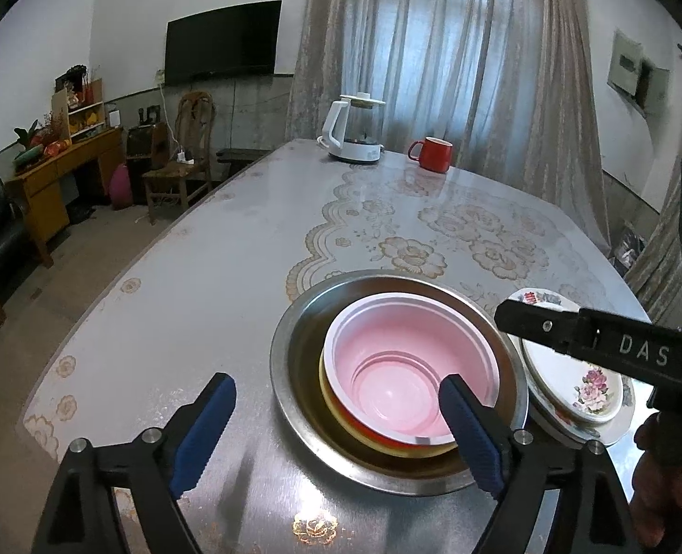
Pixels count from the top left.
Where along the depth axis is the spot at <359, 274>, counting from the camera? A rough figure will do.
approx. 0.23 m
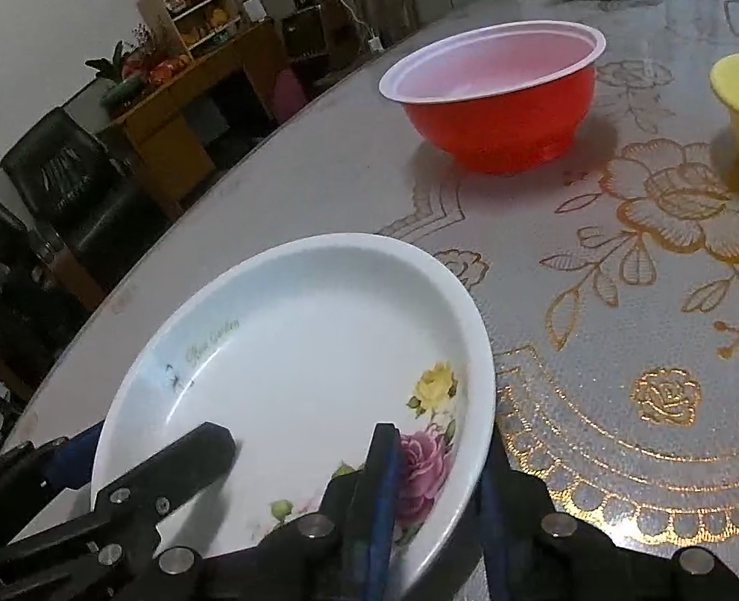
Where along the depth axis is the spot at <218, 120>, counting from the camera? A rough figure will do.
approx. 2.80 m
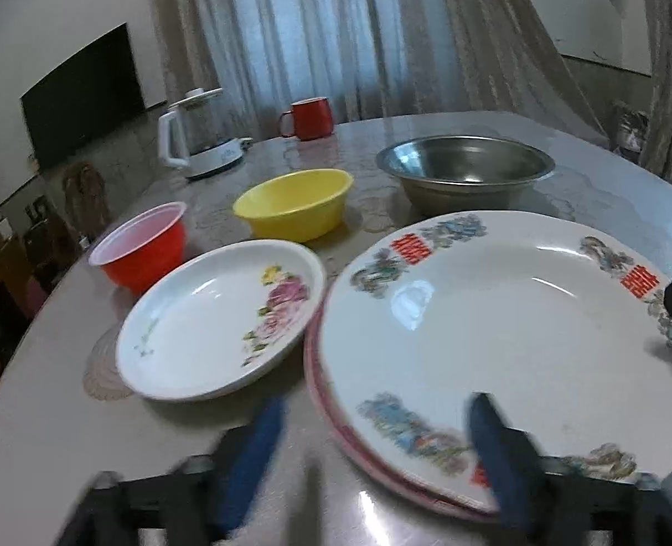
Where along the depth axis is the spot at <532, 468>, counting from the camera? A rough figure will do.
approx. 0.06 m
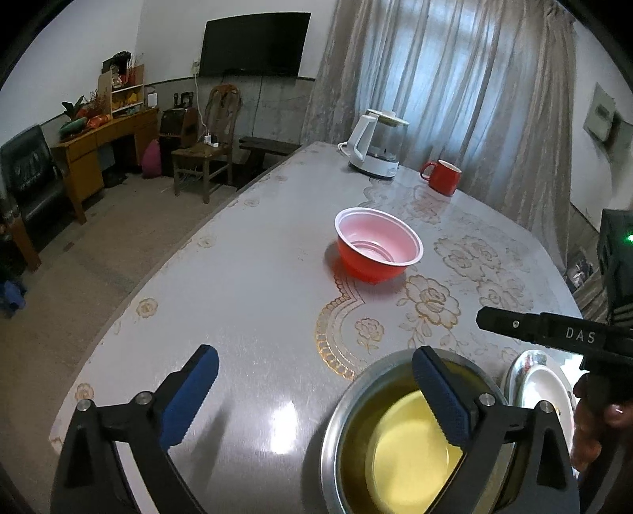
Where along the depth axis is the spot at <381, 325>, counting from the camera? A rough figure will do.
approx. 0.25 m
